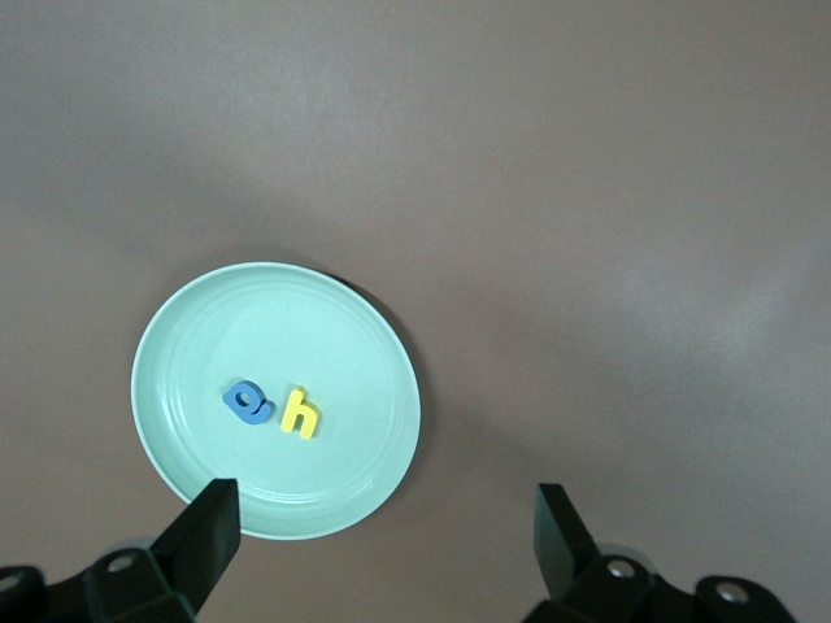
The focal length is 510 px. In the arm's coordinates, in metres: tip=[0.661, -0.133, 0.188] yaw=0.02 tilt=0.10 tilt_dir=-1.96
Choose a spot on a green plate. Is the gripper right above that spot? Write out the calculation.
Green plate: at (351, 351)
Going straight down, the gripper lands at: (413, 366)
Error right in the picture ≈ -0.045 m
Error up in the picture ≈ 0.005 m
Picture right, in the arm's axes = (cos(yaw), sin(yaw)) = (cos(0.02), sin(0.02)) = (1.000, 0.020)
Picture up, in the arm's axes = (-sin(yaw), cos(yaw)) = (-0.020, 1.000)
Move = error right × picture right + error up × picture up = -0.045 × (1.000, 0.020) + 0.005 × (-0.020, 1.000) = (-0.045, 0.004) m
New position = tip + move = (0.661, -0.133) + (-0.045, 0.004) = (0.616, -0.129) m
Length of the move = √((-0.045)² + 0.004²) = 0.045 m
Lined up (within 0.02 m)? 0.045 ≥ 0.02, so no
